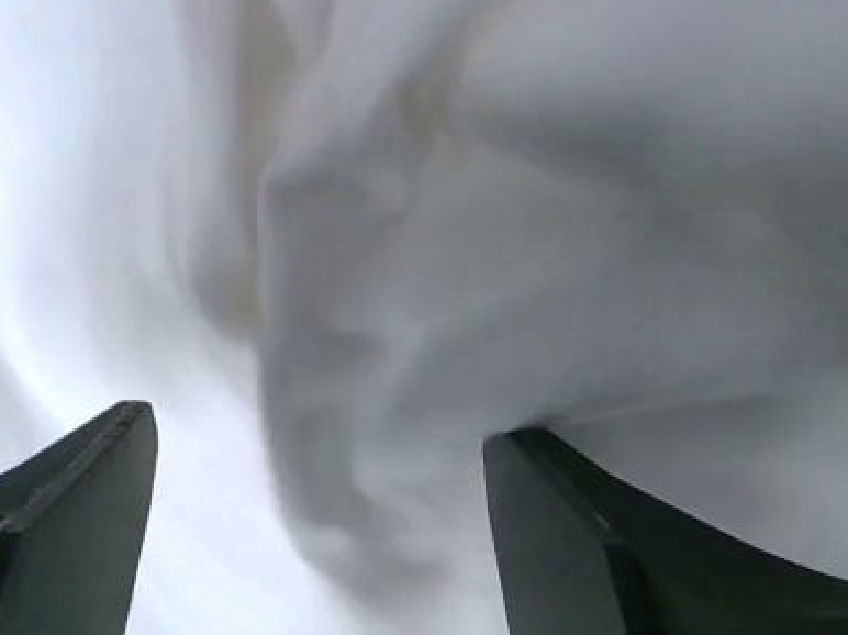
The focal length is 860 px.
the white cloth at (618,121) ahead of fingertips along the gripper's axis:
10 mm.
